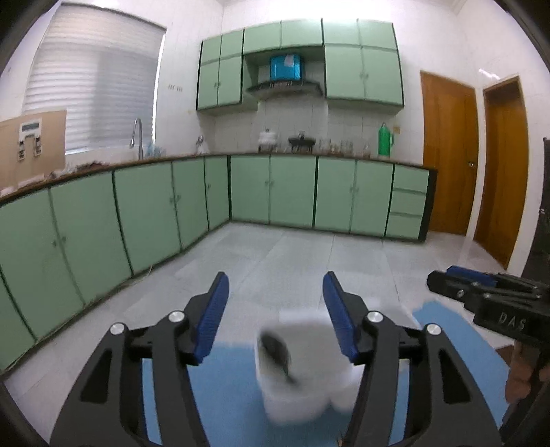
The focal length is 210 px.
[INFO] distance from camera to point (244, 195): 7.4ft.
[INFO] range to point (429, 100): 5.6ft.
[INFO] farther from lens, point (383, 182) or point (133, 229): Point (383, 182).
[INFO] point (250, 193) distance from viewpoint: 7.3ft.
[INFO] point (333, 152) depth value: 6.4ft.
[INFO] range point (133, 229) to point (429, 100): 10.5ft.
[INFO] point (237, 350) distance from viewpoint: 0.9ft.
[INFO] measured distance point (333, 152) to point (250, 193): 3.1ft.
